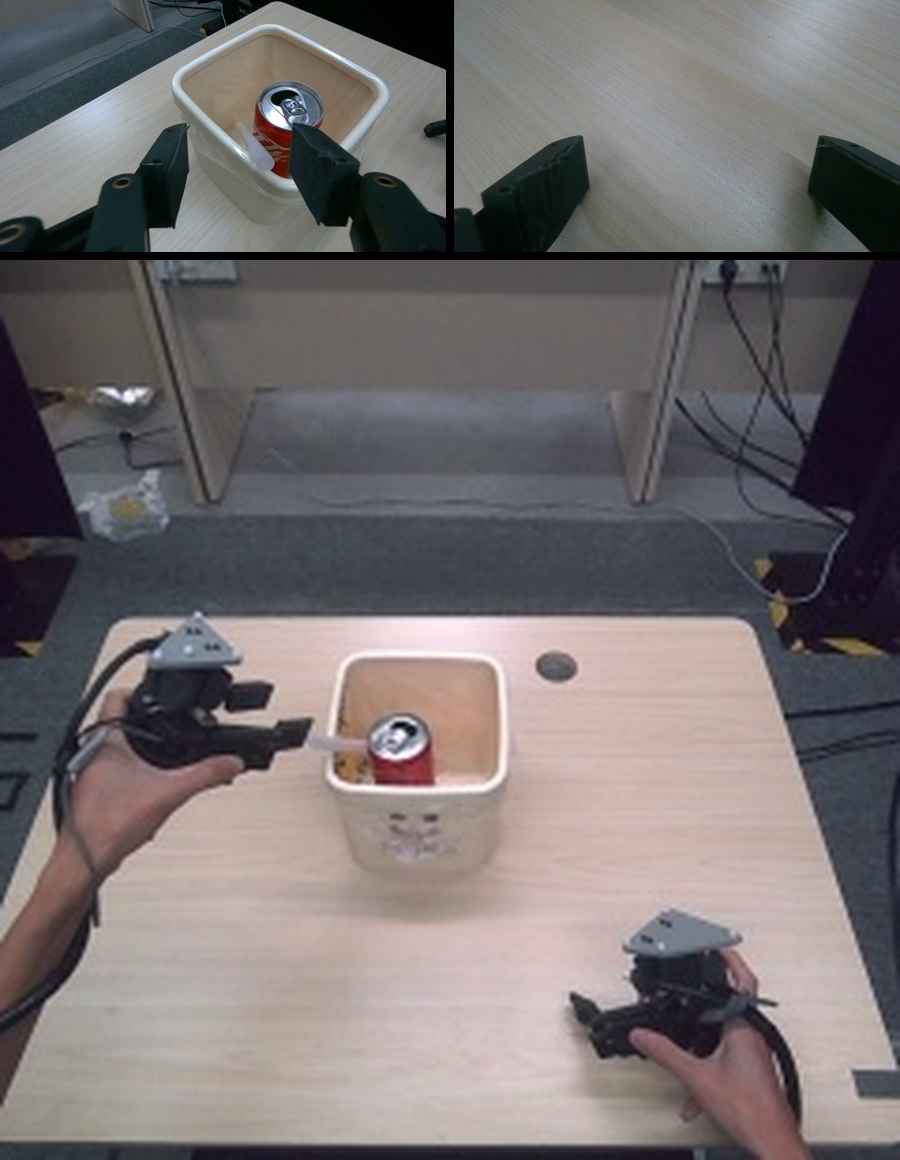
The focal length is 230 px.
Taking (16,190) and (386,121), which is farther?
(386,121)

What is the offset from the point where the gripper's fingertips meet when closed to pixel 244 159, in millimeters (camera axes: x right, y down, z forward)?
(6, 16, 53)

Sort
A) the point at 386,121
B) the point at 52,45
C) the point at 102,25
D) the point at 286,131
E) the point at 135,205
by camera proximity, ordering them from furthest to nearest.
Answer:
the point at 102,25 > the point at 52,45 > the point at 386,121 > the point at 286,131 > the point at 135,205

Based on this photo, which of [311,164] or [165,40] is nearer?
[311,164]

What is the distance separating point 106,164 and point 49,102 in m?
1.22

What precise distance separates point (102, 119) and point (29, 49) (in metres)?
1.66

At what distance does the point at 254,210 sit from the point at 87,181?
230 mm

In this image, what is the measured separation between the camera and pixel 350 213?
0.235 feet

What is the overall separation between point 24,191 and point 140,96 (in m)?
0.21

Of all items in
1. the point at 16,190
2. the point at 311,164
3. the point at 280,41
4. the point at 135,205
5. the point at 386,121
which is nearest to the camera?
the point at 135,205

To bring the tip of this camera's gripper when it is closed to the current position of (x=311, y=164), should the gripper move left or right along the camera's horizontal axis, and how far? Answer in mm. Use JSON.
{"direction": "right", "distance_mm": 22}

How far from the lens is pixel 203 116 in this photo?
187mm

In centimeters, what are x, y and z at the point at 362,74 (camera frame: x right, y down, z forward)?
(13.3, -4.9, 21.6)

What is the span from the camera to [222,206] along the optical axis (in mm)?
292

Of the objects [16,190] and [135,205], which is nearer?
[135,205]

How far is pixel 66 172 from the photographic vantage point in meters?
0.32

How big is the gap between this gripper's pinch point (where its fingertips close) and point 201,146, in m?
0.10

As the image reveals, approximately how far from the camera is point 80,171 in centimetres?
32.2

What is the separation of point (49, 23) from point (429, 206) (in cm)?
227.0

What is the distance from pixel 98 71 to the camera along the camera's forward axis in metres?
1.39

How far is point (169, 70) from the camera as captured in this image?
44.7 centimetres

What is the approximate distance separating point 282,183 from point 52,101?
1483mm

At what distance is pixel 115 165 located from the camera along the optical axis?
1.074 ft

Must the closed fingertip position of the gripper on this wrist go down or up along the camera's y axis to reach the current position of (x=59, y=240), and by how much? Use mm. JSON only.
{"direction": "down", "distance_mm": 22}

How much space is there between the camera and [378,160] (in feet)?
1.07

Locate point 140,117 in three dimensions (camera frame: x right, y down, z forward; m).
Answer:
(-0.137, -0.013, 0.378)

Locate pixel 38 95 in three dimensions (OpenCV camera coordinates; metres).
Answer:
(-1.043, -0.177, 1.278)
